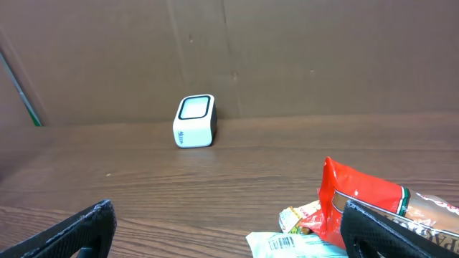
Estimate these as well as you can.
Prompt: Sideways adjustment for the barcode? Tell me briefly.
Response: 5.1cm right.

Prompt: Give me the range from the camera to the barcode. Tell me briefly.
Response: About 21.4cm from the camera.

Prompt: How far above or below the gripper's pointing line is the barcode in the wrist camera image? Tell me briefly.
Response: Go 11.5cm down.

